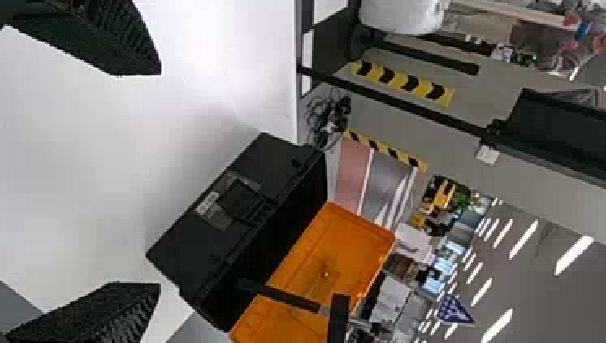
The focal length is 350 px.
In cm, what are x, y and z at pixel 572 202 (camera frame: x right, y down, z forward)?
(180.5, 20.8, 238.9)

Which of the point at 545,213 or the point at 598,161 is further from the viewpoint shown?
the point at 545,213

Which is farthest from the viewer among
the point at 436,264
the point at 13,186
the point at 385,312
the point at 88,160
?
the point at 436,264

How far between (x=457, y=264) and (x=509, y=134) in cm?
1083.1

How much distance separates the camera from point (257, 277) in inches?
27.83

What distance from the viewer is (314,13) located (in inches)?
81.14

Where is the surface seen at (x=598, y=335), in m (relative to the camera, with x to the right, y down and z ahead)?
(3.040, 1.693, 3.656)

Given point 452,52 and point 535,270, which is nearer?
point 452,52

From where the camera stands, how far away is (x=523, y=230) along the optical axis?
763.0cm

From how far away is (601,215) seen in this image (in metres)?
2.326

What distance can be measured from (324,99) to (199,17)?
2191 mm

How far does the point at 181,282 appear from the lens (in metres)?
0.534

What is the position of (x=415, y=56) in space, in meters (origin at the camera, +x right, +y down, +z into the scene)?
(0.770, -0.795, 2.459)

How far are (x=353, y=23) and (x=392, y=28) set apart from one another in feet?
0.934

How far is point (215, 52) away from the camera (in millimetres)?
540

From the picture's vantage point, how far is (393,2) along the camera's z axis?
2.289 m

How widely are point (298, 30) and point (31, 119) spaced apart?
181.7cm

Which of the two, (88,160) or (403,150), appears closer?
(88,160)

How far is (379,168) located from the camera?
16.153ft

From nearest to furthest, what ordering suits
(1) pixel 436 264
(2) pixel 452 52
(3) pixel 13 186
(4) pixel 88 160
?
(3) pixel 13 186
(4) pixel 88 160
(2) pixel 452 52
(1) pixel 436 264

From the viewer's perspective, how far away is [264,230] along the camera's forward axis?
0.786 meters

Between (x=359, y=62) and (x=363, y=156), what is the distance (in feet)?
4.912

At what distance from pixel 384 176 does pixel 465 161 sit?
270.7 centimetres
